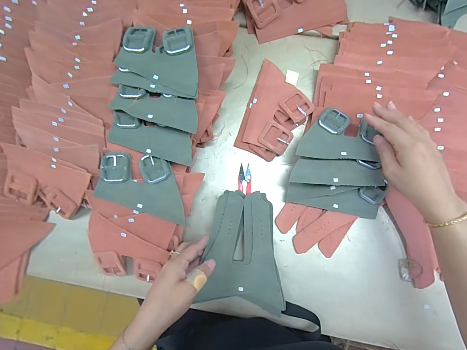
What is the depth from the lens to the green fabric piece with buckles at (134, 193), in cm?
34.0
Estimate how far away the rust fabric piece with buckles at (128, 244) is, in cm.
37.1
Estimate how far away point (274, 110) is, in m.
0.391
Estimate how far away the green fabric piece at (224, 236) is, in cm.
37.4
